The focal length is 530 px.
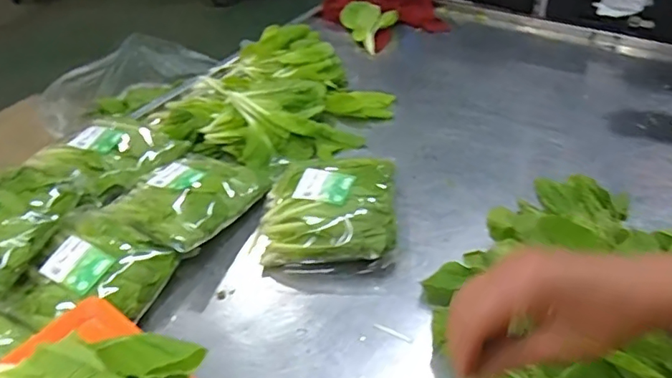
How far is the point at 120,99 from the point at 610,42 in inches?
52.98

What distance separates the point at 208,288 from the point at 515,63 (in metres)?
0.805

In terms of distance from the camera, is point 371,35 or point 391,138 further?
point 371,35

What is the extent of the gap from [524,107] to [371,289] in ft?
1.672

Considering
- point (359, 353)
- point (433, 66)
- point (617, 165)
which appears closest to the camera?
point (359, 353)

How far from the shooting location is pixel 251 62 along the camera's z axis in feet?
3.820

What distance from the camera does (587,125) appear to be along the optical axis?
942 mm

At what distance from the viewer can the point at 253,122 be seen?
3.100ft

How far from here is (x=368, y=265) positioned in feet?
2.429

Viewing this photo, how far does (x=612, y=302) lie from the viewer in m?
0.290

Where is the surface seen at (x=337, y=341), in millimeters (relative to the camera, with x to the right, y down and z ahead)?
(1, 190, 664)

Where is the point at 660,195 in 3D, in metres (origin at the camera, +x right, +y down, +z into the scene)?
(0.481, 0.010, 0.790)

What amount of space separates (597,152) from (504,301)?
0.698 m

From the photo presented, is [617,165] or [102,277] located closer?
[102,277]

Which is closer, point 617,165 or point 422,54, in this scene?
point 617,165

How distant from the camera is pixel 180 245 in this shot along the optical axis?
2.401ft

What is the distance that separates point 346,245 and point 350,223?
0.106 feet

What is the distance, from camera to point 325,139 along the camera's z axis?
990mm

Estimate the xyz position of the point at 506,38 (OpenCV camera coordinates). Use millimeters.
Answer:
(406, -360, 1272)

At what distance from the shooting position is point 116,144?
3.059 feet

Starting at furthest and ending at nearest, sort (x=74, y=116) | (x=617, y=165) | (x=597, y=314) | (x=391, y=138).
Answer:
1. (x=74, y=116)
2. (x=391, y=138)
3. (x=617, y=165)
4. (x=597, y=314)

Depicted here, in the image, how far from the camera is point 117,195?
87.4cm

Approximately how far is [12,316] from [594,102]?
39.38 inches
